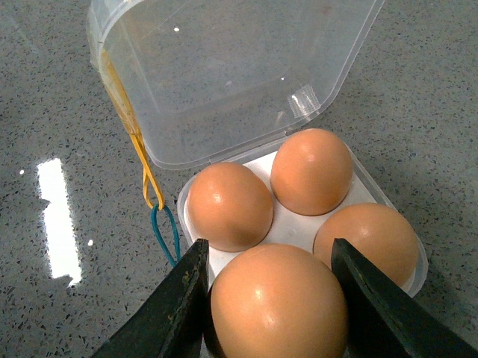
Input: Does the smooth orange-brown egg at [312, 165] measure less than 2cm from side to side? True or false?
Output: false
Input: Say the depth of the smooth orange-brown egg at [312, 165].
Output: It's 137mm away.
